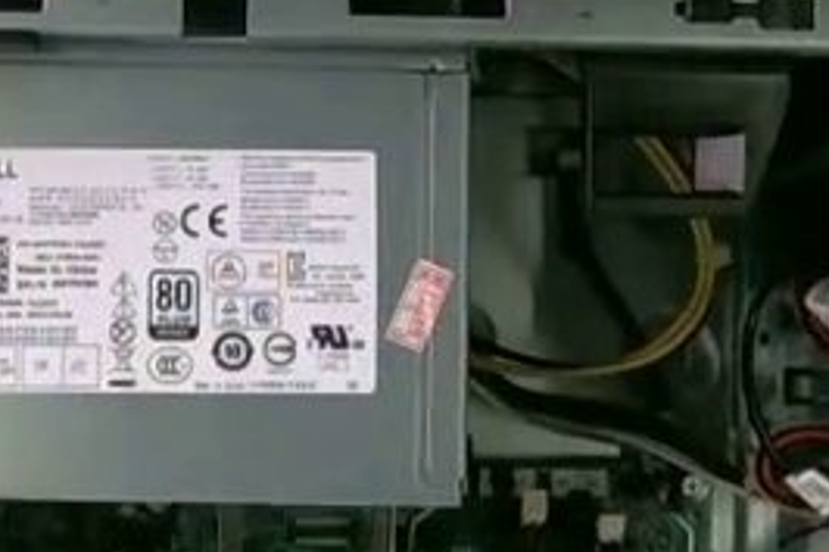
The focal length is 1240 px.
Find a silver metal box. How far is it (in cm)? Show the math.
Location: (325, 163)
Opposite edges: (83, 498), (88, 52)
Size in pixels = √((88 − 83)² + (498 − 52)²) = 446 px
Physical size ≈ 7.8 cm
Distance from the camera = focal length × physical size ÷ size in pixels = 1240 × 7.8 ÷ 446 = 21.7 cm
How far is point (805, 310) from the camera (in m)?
0.314
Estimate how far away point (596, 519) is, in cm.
34.5
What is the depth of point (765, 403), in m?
0.367
